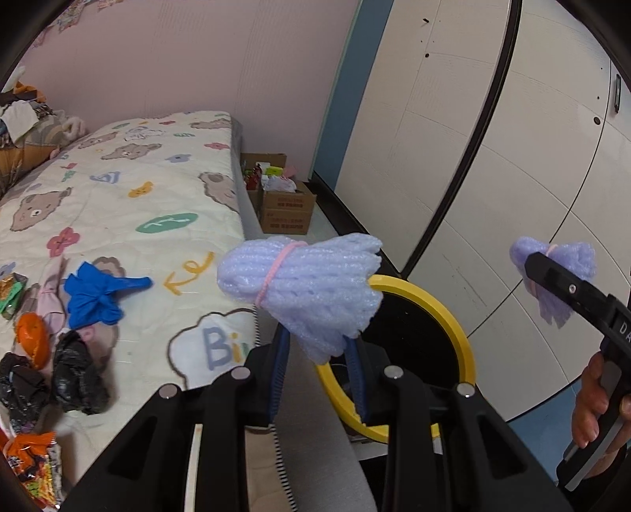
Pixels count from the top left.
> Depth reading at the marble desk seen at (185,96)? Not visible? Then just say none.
none
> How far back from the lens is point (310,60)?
112.2 cm
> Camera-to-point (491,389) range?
59.9 cm
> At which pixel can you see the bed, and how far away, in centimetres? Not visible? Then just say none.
(130,220), 32.3 cm
